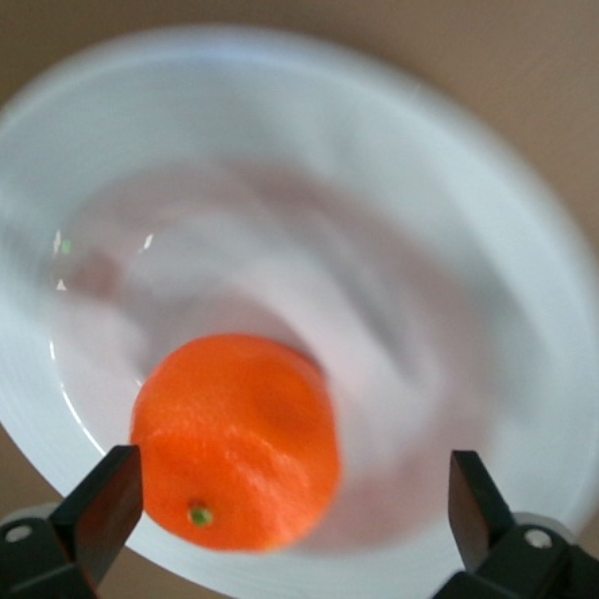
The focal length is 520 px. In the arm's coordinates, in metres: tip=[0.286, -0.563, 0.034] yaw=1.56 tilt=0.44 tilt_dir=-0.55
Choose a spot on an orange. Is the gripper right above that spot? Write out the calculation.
Orange: pixel (234, 431)
Going straight down, the gripper lands at: (296, 478)
Offset right in the picture ≈ -0.016 m
Offset up in the picture ≈ 0.022 m
Picture right, in the arm's axes = (cos(yaw), sin(yaw)) = (cos(1.56), sin(1.56)) = (0.011, 1.000)
Picture up, in the arm's axes = (-sin(yaw), cos(yaw)) = (-1.000, 0.011)
Move = offset right × picture right + offset up × picture up = -0.016 × (0.011, 1.000) + 0.022 × (-1.000, 0.011) = (-0.022, -0.016) m
New position = tip + move = (0.286, -0.563) + (-0.022, -0.016) = (0.264, -0.579) m
Distance to move = √((-0.022)² + (-0.016)²) = 0.027 m
Lined up (within 0.02 m)? 0.027 ≥ 0.02, so no
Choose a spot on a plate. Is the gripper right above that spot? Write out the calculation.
Plate: pixel (185, 184)
Going straight down, the gripper lands at: (296, 478)
Offset right in the picture ≈ -0.042 m
Offset up in the picture ≈ 0.084 m
Picture right, in the arm's axes = (cos(yaw), sin(yaw)) = (cos(1.56), sin(1.56)) = (0.011, 1.000)
Picture up, in the arm's axes = (-sin(yaw), cos(yaw)) = (-1.000, 0.011)
Move = offset right × picture right + offset up × picture up = -0.042 × (0.011, 1.000) + 0.084 × (-1.000, 0.011) = (-0.084, -0.041) m
New position = tip + move = (0.286, -0.563) + (-0.084, -0.041) = (0.202, -0.604) m
Distance to move = √((-0.084)² + (-0.041)²) = 0.093 m
Lined up (within 0.02 m)? 0.093 ≥ 0.02, so no
